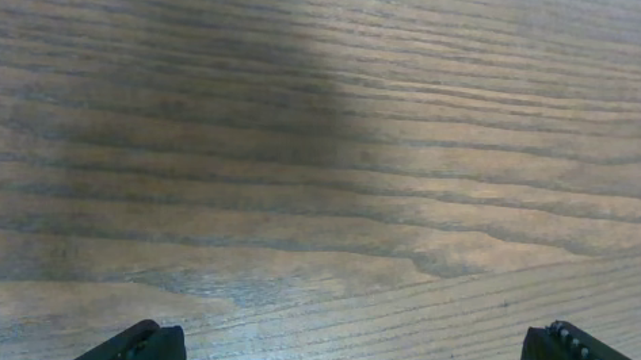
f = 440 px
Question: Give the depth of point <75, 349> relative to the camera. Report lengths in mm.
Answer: about 151mm

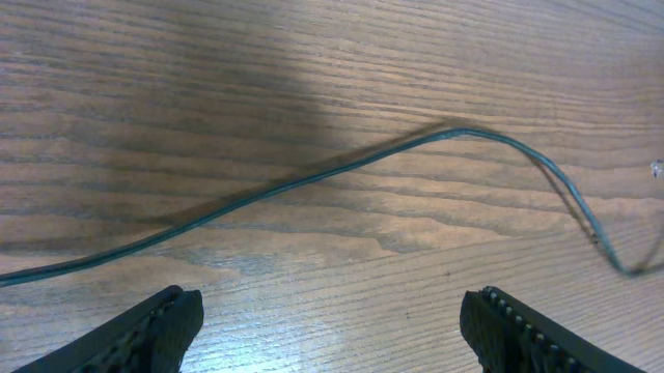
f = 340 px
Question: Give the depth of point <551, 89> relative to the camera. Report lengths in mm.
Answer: about 281mm

